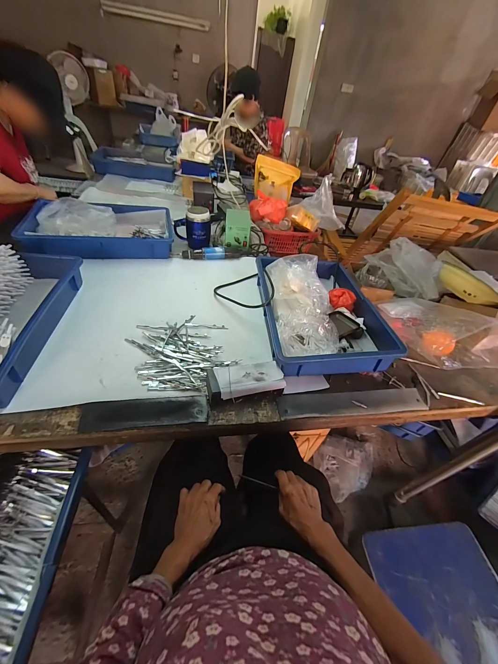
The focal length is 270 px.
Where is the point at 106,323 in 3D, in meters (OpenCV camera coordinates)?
(-0.347, -0.020, 0.648)

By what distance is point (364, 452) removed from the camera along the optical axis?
1191 millimetres

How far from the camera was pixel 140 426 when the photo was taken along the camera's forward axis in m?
0.473

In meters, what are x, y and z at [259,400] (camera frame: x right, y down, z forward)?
(0.022, 0.140, 0.550)

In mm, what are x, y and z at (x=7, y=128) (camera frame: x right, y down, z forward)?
(-987, -833, 1091)

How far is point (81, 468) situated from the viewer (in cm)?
51.5

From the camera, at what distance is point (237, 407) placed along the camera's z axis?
53.0 cm

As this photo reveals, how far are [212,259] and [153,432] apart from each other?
0.644 meters

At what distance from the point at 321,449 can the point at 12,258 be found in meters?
1.229

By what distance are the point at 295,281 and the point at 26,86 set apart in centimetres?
131.5

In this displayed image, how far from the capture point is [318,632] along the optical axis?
9.72 inches

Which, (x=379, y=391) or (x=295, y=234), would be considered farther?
(x=295, y=234)

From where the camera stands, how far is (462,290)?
76.1 cm

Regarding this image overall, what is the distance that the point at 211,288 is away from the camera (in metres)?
0.822

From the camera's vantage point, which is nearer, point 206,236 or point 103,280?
point 103,280

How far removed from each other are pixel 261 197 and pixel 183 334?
2.917 ft

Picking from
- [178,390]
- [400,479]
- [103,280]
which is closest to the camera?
[178,390]

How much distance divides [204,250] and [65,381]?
601 millimetres

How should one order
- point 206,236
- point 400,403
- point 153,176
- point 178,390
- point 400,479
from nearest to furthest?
point 178,390 < point 400,403 < point 206,236 < point 400,479 < point 153,176

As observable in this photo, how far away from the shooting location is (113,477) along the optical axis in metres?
1.040

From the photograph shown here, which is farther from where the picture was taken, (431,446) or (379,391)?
(431,446)

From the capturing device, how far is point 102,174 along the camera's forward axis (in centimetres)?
154.1

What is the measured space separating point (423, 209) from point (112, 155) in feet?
5.919
